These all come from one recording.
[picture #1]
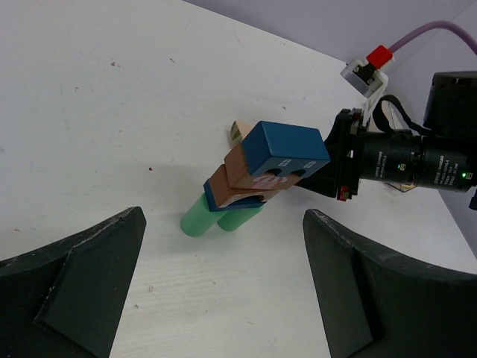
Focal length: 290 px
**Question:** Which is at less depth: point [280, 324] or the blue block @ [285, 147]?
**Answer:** the blue block @ [285, 147]

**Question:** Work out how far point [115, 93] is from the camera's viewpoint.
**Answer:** 14.3 inches

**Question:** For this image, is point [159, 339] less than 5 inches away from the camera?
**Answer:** no

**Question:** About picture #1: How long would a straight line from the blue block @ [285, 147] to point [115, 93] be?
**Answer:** 10.1 inches

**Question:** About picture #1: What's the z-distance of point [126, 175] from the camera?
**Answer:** 12.6 inches

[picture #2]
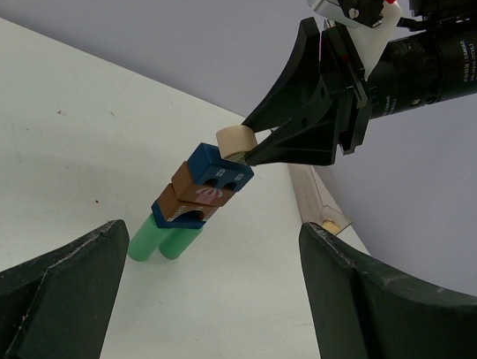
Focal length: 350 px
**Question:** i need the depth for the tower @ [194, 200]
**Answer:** 14.0 inches

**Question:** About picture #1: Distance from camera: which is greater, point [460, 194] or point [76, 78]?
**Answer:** point [460, 194]

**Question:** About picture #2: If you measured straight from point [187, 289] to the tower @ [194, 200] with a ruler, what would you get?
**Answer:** 5.0 inches

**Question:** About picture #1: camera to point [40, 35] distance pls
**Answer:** 13.9 inches

